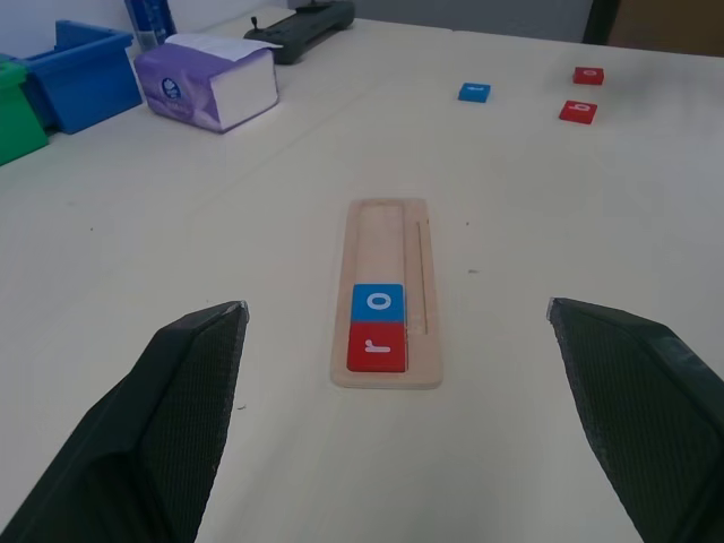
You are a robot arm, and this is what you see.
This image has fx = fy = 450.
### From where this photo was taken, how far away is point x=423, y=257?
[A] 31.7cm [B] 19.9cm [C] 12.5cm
A

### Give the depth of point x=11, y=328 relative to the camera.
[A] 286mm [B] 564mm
A

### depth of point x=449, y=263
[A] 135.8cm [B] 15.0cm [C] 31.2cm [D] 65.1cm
C

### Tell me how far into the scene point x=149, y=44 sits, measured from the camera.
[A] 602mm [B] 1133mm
A

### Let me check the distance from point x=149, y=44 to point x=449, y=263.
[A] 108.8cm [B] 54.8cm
B

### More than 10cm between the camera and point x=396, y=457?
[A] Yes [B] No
A

